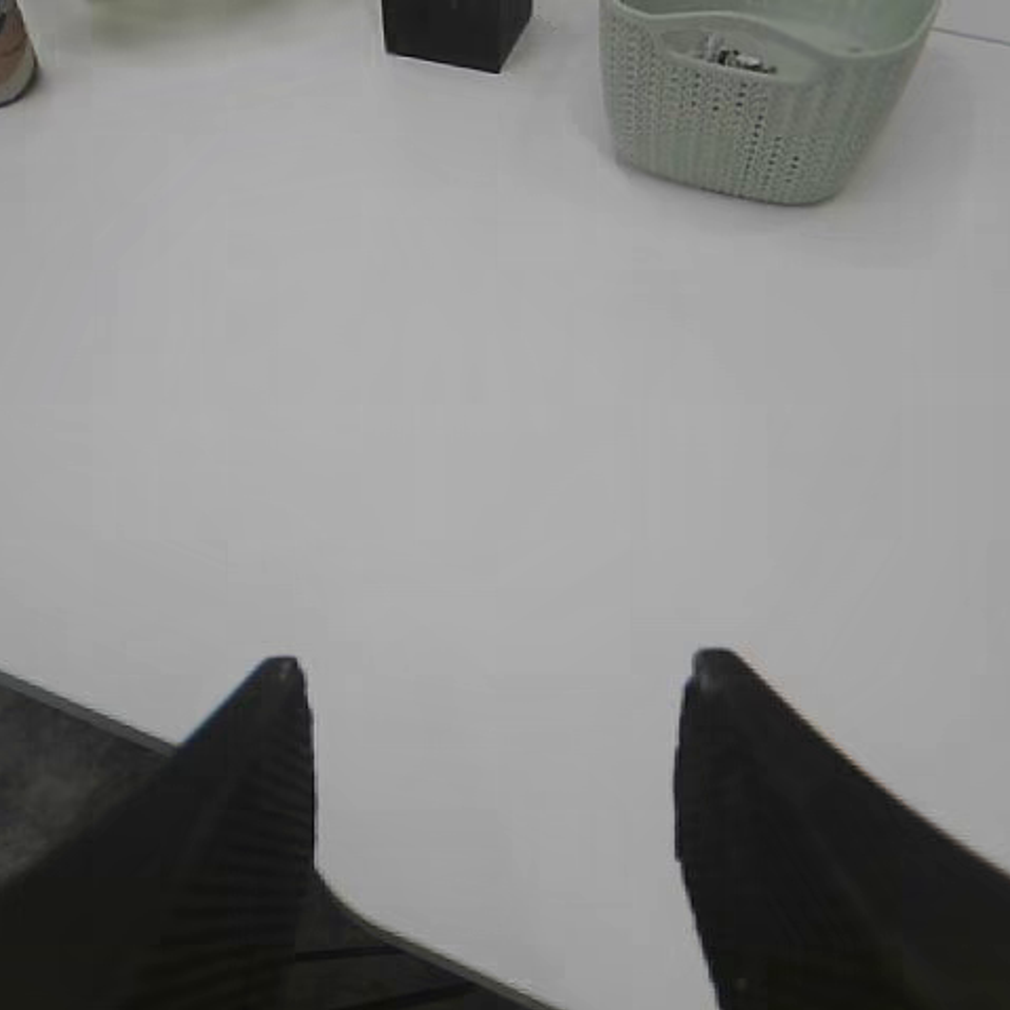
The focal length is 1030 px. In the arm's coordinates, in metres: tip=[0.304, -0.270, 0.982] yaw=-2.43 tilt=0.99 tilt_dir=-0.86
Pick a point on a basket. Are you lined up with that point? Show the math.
Basket: at (751, 119)
Going straight down, the gripper lands at: (480, 954)
Offset right in the picture ≈ 0.131 m
Offset up in the picture ≈ 0.351 m
Picture right, in the arm's axes = (cos(yaw), sin(yaw)) = (cos(-2.43), sin(-2.43)) = (-0.757, -0.653)
Picture up, in the arm's axes = (-sin(yaw), cos(yaw)) = (0.653, -0.757)
Move = offset right · picture right + offset up · picture up = 0.131 · (-0.757, -0.653) + 0.351 · (0.653, -0.757) = (0.130, -0.351) m
Target = tip + move = (0.304, -0.270) + (0.130, -0.351) = (0.434, -0.621) m
Distance to move = √(0.130² + (-0.351)²) = 0.374 m
Lined up (within 0.02 m)? 0.374 ≥ 0.02, so no
